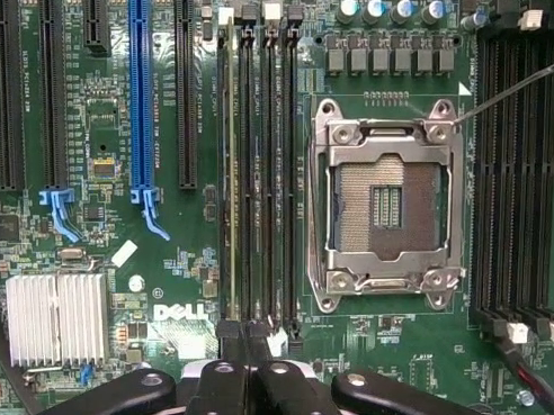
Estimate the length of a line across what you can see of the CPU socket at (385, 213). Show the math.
Real size ≈ 8.3 cm
Edge pixels: (385, 120), (385, 294)
Size in the image = 294 - 120 = 174 px
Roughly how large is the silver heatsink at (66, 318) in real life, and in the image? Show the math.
Real size ≈ 4.5 cm
Edge pixels: (8, 321), (106, 316)
Size in the image = sqrt((106 - 8)^2 + (321 - 316)^2) = 98 px
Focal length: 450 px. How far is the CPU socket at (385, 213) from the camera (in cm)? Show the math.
Depth = focal length * real size / size in the image = 450 * 8.3 / 174 = 21.5 cm
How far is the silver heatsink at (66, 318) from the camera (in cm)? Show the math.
Depth = focal length * real size / size in the image = 450 * 4.5 / 98 = 20.7 cm
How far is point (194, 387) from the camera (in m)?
0.104
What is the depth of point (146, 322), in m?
0.217
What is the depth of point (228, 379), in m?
0.103
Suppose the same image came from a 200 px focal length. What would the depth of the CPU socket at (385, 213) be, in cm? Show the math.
Depth = focal length * real size / size in the image = 200 * 8.3 / 174 = 9.5 cm
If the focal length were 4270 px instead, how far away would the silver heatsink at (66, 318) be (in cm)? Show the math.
Depth = focal length * real size / size in the image = 4270 * 4.5 / 98 = 196.1 cm
